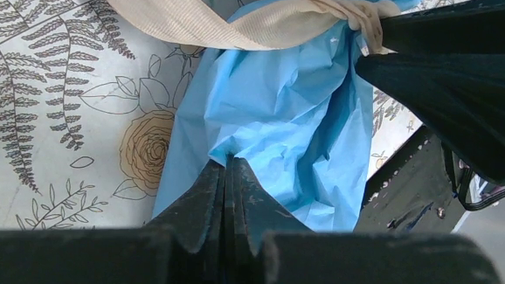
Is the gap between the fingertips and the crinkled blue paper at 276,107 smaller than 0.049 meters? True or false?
true
